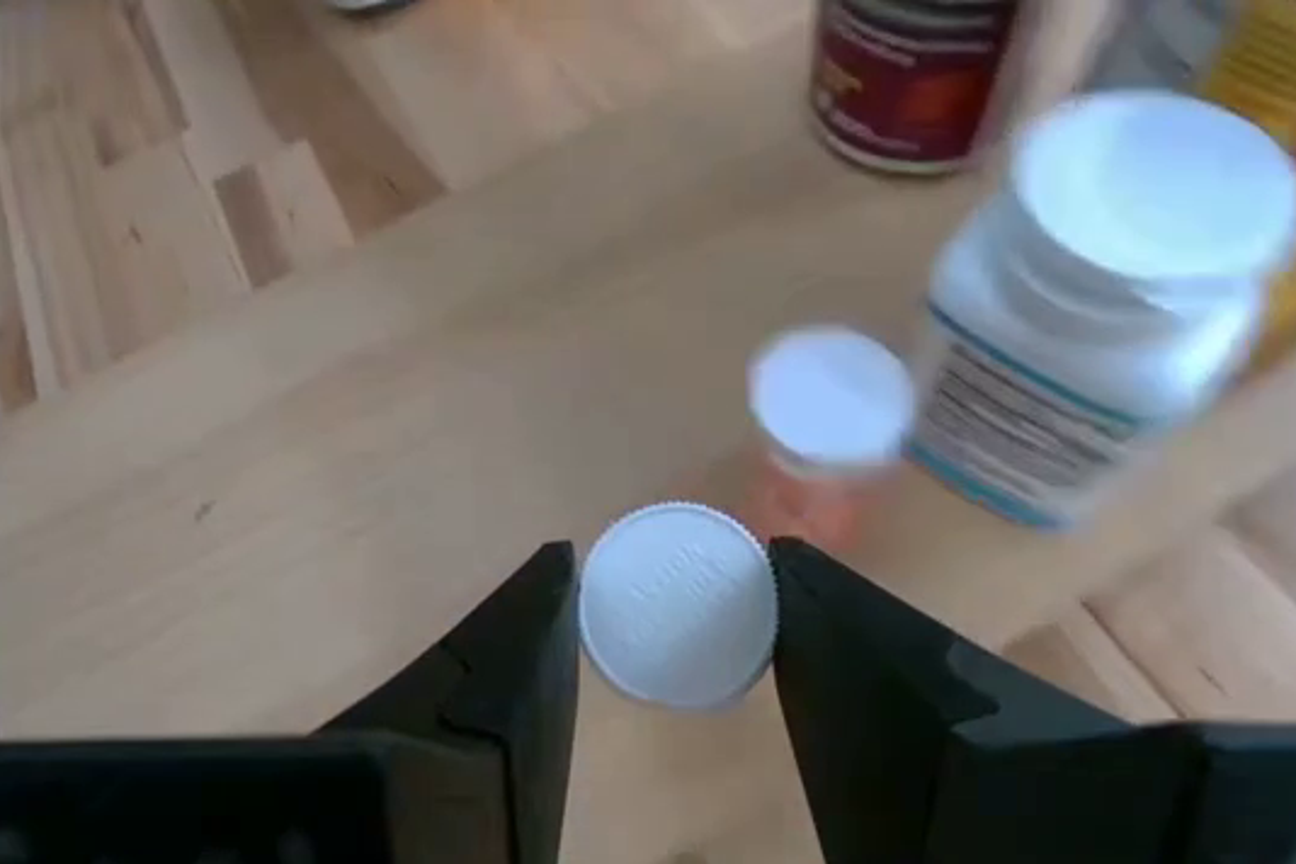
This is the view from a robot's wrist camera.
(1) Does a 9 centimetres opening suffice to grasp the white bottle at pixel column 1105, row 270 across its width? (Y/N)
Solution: Y
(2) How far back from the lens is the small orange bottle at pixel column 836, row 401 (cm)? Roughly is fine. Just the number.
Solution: 13
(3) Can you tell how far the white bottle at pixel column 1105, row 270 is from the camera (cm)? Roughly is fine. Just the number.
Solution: 11
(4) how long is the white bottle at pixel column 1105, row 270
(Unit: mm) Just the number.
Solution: 83
